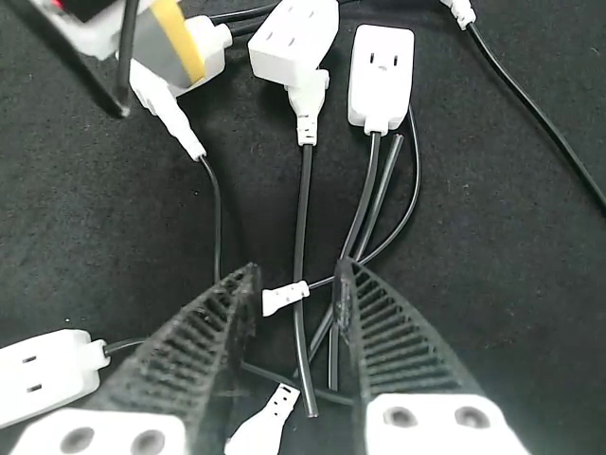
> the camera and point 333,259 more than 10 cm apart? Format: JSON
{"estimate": true}
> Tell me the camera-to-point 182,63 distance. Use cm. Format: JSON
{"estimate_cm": 15.1}
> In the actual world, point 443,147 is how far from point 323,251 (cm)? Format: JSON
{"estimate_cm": 8.4}
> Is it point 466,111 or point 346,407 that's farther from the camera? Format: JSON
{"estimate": "point 466,111"}
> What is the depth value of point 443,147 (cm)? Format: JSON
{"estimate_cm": 22.5}
